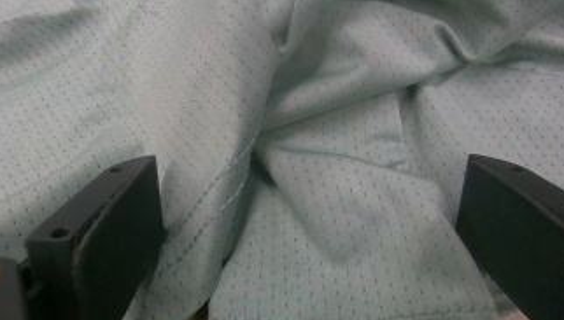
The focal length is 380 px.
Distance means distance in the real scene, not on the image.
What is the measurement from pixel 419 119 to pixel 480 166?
35 millimetres

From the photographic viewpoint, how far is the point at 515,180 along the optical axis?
0.075m

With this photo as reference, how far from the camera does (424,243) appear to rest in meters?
0.083

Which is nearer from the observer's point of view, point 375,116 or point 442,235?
point 442,235

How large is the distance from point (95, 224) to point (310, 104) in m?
0.059

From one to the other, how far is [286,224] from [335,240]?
0.52 inches

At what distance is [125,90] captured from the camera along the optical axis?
107 millimetres

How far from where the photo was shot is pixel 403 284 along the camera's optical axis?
81mm

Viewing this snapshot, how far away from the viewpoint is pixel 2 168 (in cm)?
9.6

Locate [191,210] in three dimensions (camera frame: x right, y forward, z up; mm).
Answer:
(-21, 87, -12)

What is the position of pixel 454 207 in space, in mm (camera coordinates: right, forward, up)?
(41, 92, -11)

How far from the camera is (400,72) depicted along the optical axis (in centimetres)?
11.5

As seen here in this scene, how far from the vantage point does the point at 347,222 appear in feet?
0.317

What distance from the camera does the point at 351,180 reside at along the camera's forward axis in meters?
0.100

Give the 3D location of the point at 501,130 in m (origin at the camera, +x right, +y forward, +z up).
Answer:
(0.066, 0.115, 0.009)

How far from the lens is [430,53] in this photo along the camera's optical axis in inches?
4.75

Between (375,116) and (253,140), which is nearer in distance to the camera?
(253,140)

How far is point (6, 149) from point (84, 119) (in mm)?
21

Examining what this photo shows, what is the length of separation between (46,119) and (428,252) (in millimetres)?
103

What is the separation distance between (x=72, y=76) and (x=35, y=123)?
0.018 m
